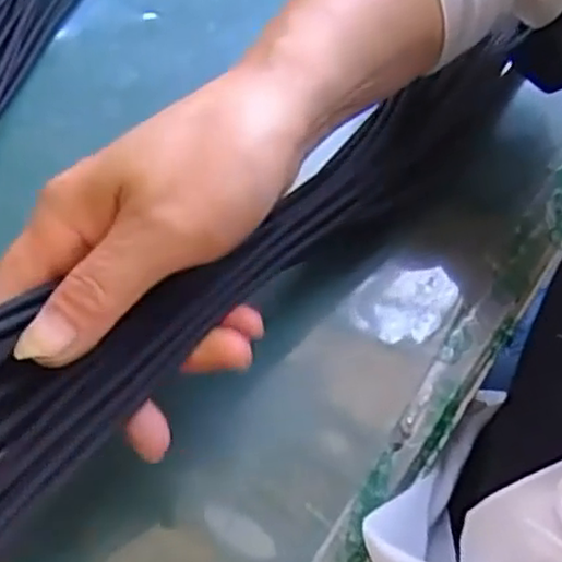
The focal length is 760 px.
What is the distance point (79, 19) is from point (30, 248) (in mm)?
228

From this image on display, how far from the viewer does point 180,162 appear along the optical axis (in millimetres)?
226

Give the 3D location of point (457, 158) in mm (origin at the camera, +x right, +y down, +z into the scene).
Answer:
(87, -63, 393)

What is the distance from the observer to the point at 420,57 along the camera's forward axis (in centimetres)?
29.8

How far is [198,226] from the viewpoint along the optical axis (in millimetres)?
228

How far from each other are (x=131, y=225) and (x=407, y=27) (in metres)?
0.13

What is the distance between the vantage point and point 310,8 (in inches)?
10.16

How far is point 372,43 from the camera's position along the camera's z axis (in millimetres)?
270

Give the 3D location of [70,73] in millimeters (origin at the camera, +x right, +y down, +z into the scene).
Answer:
(-114, -112, 392)

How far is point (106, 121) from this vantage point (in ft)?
1.26

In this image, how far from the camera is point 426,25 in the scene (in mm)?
289

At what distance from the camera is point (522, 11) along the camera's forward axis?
1.055 ft

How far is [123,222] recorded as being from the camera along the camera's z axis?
0.735ft

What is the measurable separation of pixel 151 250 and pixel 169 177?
0.074 ft

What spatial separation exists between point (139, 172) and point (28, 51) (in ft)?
0.70

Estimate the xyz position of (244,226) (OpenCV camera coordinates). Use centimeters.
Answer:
(-1.2, -1.8, 24.0)

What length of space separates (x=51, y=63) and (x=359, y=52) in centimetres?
20.1
